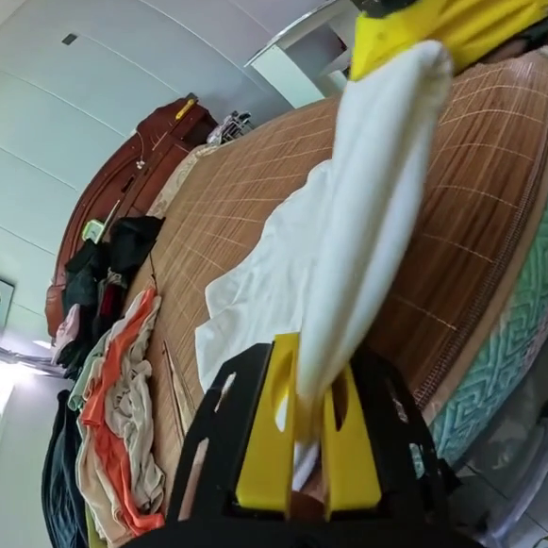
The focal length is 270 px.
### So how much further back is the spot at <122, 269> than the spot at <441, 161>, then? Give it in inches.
In this image, the spot at <122, 269> is behind the spot at <441, 161> by roughly 62.0 inches.

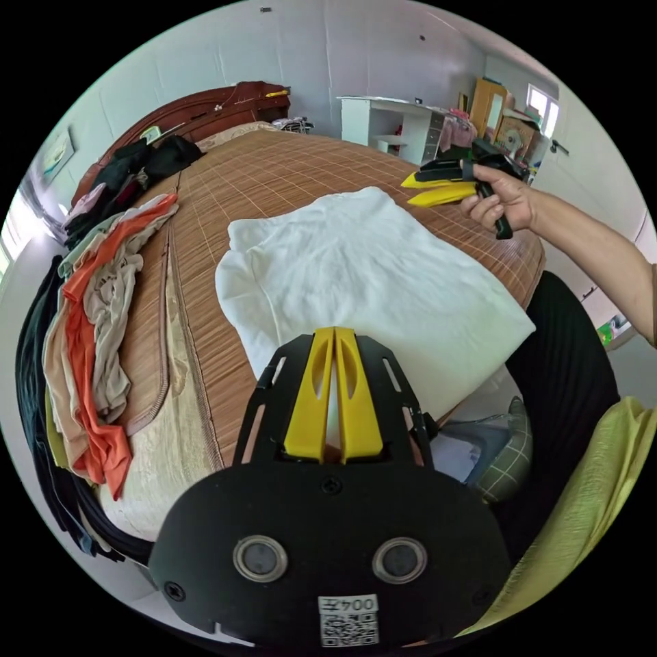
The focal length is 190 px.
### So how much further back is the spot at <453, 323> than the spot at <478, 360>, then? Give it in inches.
In this image, the spot at <453, 323> is behind the spot at <478, 360> by roughly 1.0 inches.

